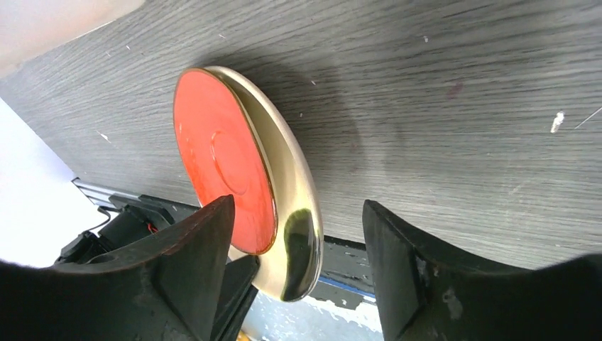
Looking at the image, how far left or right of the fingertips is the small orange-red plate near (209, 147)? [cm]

5.3 centimetres to the left

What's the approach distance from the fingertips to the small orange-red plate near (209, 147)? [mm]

roughly 45 millimetres

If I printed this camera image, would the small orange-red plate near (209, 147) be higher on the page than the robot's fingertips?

yes

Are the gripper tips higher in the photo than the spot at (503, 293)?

yes

